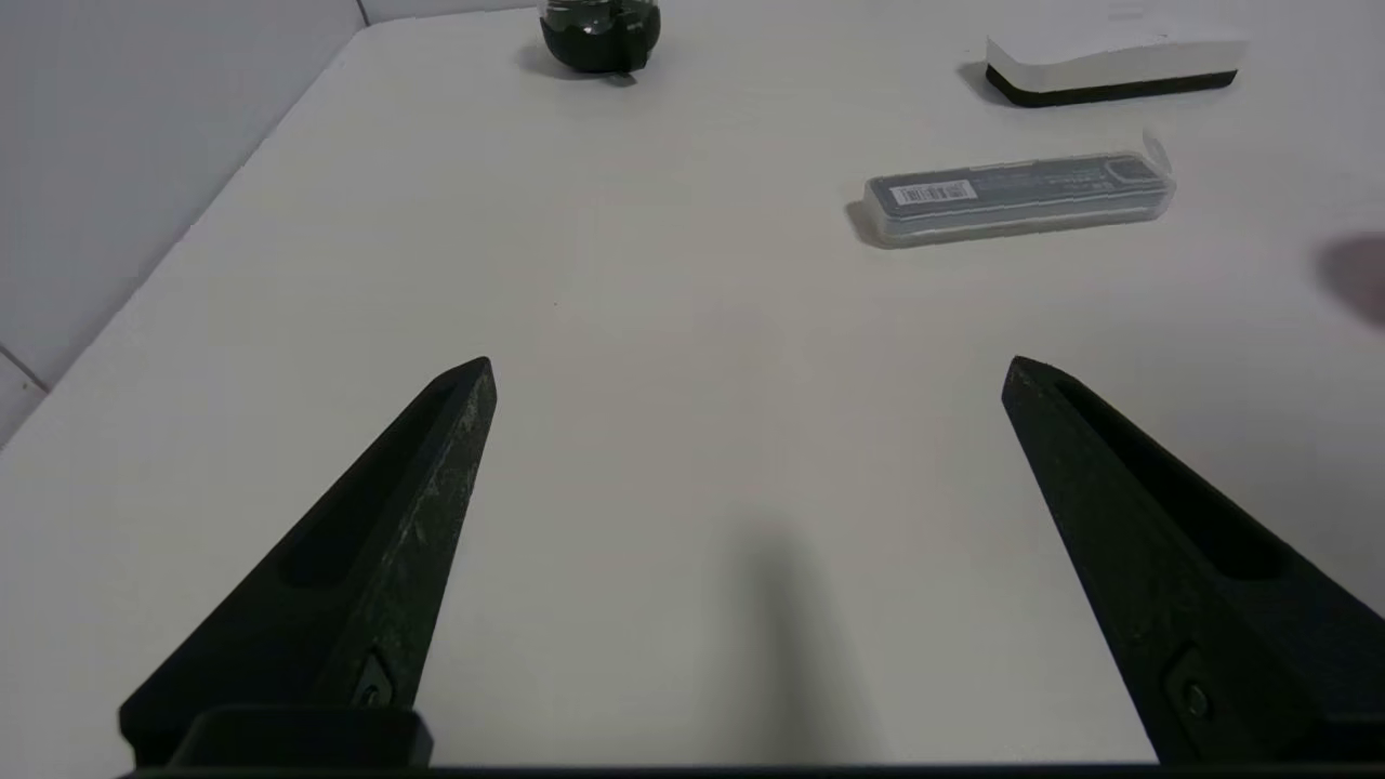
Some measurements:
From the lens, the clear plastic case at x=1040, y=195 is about 11.3 inches away.
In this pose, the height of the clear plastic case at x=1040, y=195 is 0.7 inches.
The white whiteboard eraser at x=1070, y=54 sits 13.9 inches from the camera.
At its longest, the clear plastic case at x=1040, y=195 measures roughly 5.1 inches.
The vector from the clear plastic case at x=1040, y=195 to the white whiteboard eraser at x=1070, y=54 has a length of 4.8 inches.
